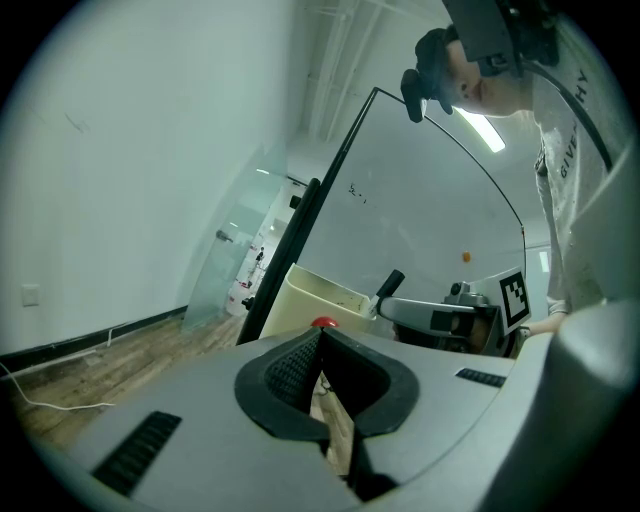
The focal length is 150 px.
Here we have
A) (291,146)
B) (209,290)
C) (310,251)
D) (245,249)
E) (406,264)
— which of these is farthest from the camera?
(291,146)

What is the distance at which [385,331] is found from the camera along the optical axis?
270 millimetres

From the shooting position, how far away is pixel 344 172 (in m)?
0.312

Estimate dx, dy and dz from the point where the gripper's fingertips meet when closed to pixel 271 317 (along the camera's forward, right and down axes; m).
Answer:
(0.046, -0.063, 0.016)

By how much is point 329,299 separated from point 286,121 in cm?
276.1

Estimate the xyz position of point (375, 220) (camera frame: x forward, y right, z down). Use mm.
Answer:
(308, 117, -75)

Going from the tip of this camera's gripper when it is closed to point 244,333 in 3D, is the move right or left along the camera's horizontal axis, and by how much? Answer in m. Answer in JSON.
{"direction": "left", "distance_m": 0.136}

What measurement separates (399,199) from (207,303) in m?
2.221

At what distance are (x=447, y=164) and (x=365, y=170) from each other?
37.7cm

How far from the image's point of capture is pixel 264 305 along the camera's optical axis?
235 mm

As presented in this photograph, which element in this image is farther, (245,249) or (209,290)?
(245,249)

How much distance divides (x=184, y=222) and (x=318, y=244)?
57.04 inches

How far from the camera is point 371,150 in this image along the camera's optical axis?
1.105 ft

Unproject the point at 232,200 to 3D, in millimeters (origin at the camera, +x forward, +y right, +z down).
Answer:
(1575, -1040, -648)

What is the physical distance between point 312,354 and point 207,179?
5.427 feet

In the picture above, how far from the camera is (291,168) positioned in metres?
2.400

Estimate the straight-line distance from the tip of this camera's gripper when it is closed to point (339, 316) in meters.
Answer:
0.053

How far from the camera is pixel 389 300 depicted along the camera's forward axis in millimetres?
154

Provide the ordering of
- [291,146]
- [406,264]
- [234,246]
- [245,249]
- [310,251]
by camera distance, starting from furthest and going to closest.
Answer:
[291,146] → [245,249] → [234,246] → [406,264] → [310,251]

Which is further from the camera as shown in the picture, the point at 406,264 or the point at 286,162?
the point at 286,162

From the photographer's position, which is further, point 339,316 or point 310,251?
point 310,251

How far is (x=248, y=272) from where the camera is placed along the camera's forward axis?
2.211 metres

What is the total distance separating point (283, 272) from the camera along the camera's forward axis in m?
0.257

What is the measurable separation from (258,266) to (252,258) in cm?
17.4

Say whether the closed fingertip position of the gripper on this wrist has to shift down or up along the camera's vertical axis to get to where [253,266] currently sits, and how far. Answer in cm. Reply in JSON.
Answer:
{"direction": "down", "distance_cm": 12.5}

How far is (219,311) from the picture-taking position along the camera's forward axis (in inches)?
73.94

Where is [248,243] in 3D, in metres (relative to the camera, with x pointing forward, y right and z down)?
(2.116, -1.075, -0.176)
